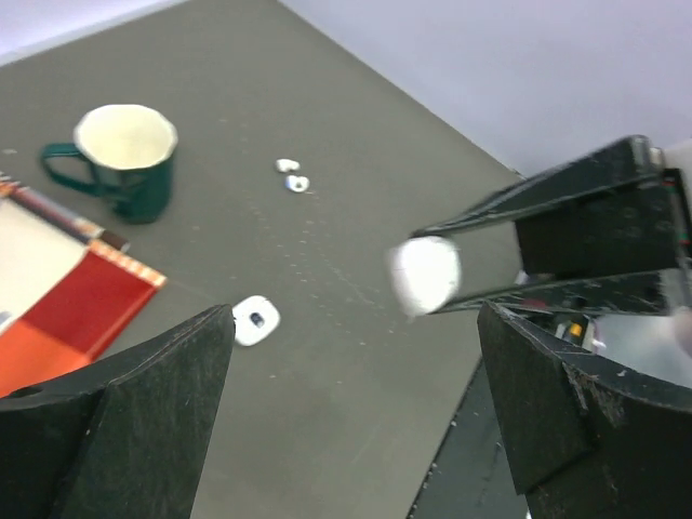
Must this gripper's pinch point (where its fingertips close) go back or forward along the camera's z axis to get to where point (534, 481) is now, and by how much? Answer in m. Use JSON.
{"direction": "back", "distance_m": 0.047}

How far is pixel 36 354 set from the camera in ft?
1.239

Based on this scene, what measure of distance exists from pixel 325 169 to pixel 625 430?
0.576 meters

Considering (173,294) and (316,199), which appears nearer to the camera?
(173,294)

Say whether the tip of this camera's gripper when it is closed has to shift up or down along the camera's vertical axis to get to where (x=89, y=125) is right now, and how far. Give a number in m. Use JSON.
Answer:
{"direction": "up", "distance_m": 0.146}

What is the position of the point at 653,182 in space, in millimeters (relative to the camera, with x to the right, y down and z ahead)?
(145, -37, 200)

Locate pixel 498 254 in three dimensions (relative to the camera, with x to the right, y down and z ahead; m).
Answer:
(0.225, -0.008, 0.643)

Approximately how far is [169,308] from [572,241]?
0.382 m

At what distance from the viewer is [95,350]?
1.279ft

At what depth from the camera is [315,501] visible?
1.306ft

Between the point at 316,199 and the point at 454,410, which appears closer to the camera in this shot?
the point at 454,410

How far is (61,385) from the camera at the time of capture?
0.080 meters

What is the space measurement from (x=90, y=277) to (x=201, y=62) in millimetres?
390

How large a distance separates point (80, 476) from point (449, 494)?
17.67 inches

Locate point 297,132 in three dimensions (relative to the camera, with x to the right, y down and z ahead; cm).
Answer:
(-8.1, -19.2, 63.3)

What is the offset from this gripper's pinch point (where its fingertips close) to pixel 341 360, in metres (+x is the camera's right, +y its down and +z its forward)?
(-0.013, 0.094, 0.327)

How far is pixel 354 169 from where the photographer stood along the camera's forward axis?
63.4 centimetres

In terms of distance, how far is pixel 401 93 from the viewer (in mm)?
769

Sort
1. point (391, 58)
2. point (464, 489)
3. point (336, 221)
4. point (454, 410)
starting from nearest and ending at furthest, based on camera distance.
point (464, 489), point (454, 410), point (336, 221), point (391, 58)

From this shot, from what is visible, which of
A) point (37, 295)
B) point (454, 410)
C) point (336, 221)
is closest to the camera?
point (37, 295)

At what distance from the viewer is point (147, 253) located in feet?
1.527

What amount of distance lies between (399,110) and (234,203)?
0.365 metres

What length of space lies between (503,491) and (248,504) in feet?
0.888

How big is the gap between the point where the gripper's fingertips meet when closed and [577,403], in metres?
0.081

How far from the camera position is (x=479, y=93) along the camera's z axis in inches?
29.96

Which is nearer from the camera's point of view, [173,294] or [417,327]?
[173,294]

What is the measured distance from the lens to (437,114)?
0.782 meters
